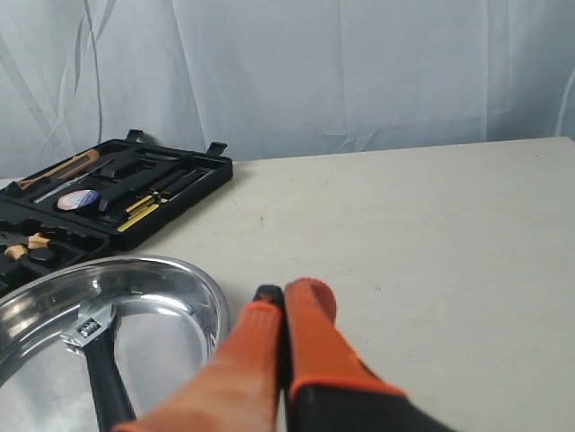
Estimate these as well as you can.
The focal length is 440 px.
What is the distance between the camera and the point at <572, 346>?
33.7 cm.
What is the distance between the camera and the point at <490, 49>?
63.3 cm.
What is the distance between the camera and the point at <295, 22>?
65.3 cm.
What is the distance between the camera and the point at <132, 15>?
69.3 cm.
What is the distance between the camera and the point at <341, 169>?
64.7 cm.
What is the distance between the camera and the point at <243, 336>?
8.8 cm.
